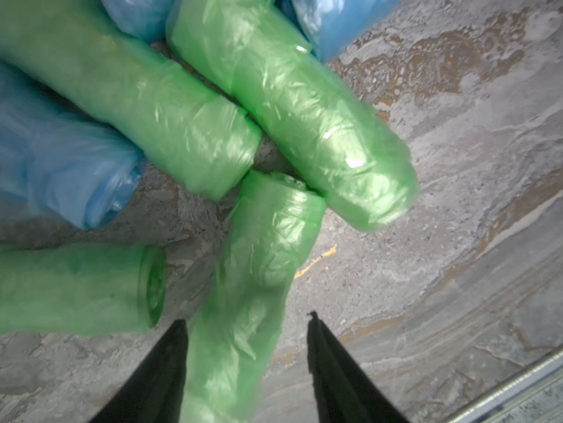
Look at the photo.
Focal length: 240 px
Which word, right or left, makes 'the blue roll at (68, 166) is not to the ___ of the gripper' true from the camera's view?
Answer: right
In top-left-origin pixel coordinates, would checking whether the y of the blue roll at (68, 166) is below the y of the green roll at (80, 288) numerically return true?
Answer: yes
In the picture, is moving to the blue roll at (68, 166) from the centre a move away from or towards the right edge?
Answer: away from
